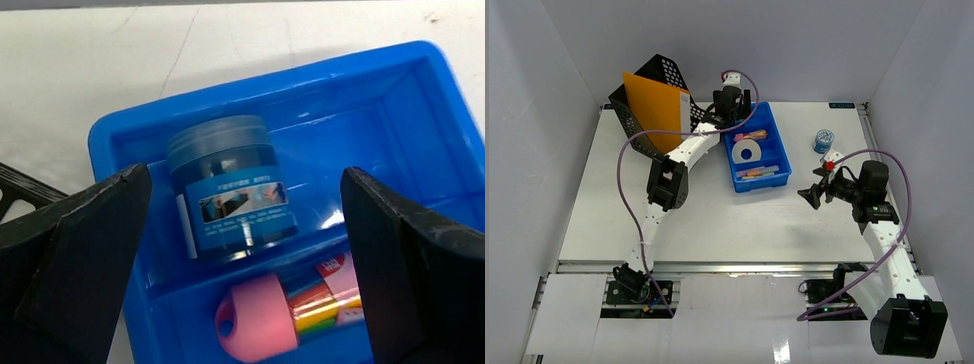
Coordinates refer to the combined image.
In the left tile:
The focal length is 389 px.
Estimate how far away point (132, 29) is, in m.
0.291
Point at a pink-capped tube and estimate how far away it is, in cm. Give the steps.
Position in the image: (260, 320)
Endpoints: (278, 278), (300, 343)
Size in pixels = sqrt((300 - 278)^2 + (343 - 278)^2) = 69 px
Real size ≈ 3.5 cm
Distance = focal length * real size / size in pixels = 389 * 3.5 / 69 = 19.7 cm
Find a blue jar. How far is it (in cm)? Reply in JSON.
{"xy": [231, 187], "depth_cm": 19.9}
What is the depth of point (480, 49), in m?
0.323
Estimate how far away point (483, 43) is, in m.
0.325
